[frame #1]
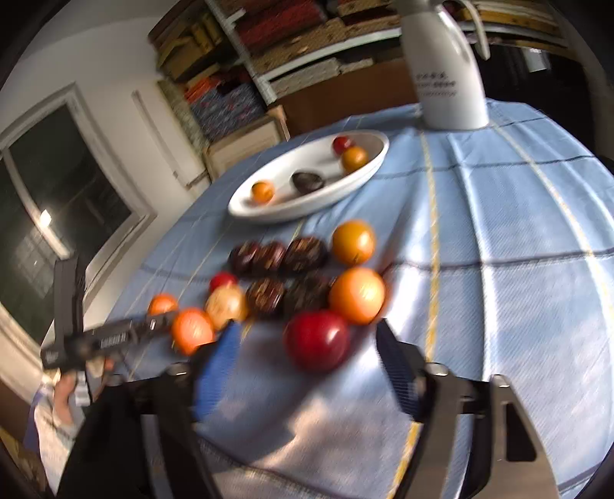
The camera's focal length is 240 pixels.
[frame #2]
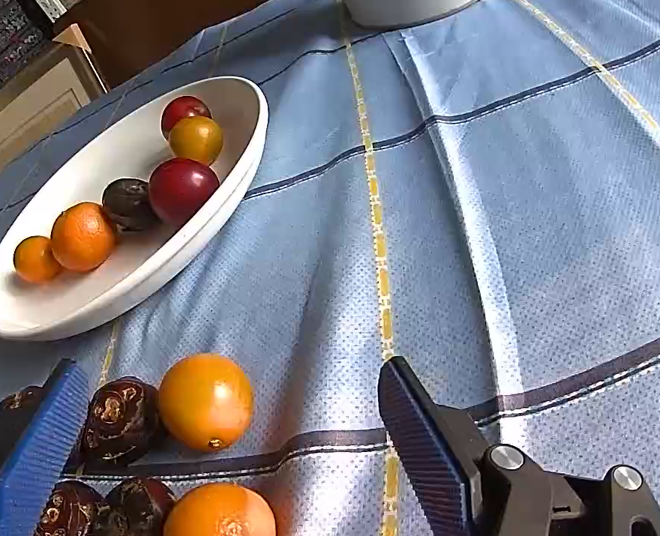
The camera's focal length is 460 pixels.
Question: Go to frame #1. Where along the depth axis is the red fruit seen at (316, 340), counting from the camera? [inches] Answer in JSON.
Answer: {"estimate_in": 5.0}

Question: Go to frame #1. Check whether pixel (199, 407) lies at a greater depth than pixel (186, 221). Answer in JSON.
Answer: {"estimate": false}

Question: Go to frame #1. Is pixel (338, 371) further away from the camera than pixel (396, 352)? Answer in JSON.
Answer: {"estimate": true}

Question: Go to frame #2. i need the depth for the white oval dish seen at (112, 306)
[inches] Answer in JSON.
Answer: {"estimate_in": 8.4}

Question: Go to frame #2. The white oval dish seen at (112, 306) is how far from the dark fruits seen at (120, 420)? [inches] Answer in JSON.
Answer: {"estimate_in": 2.5}

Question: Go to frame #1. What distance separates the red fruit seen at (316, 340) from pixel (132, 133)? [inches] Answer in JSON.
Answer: {"estimate_in": 63.4}

